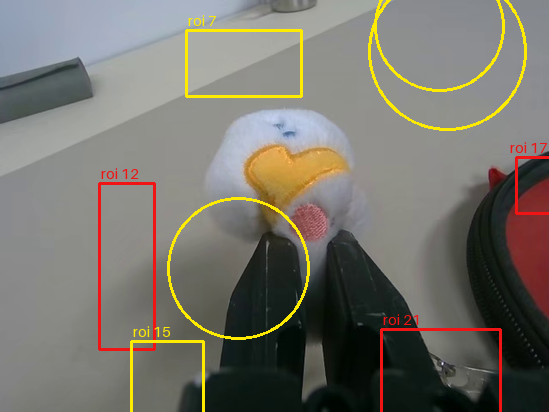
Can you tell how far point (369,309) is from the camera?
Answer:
6.4cm.
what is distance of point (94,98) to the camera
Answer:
36.2cm.
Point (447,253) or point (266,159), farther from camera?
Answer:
Point (447,253).
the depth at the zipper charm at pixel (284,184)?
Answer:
8.4cm.
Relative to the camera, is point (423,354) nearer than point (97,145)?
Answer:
Yes.
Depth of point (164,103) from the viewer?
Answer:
32.8cm.
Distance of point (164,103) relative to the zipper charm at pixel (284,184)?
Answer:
28.4cm.
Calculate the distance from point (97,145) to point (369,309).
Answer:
28.4cm.
